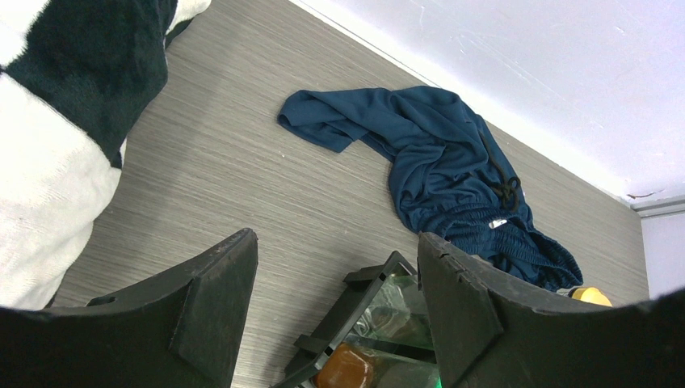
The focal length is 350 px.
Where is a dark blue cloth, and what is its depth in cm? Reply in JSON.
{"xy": [414, 123], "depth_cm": 49.1}
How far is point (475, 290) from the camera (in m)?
0.084
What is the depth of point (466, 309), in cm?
9.0
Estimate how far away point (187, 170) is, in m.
0.370
